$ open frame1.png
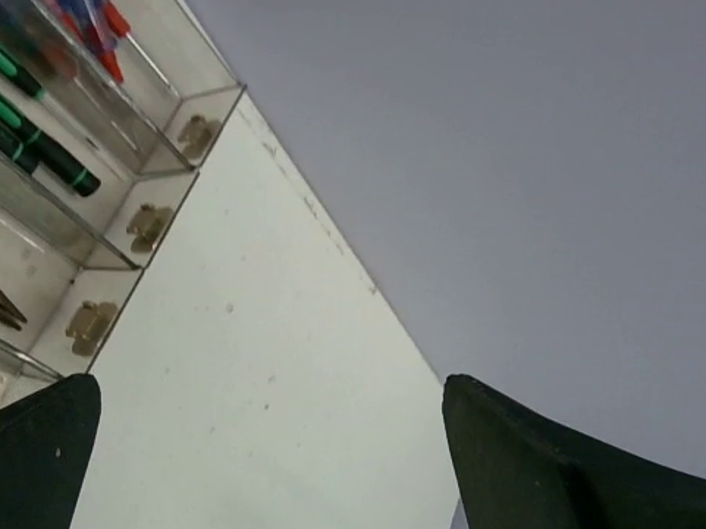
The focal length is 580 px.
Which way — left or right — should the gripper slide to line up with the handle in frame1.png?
Left
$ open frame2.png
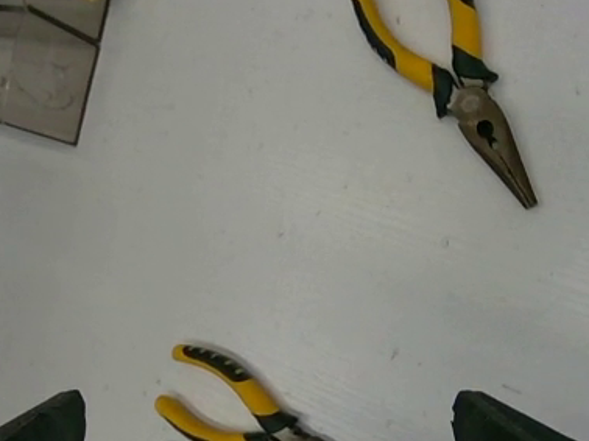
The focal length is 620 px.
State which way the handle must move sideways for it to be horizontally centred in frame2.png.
Left
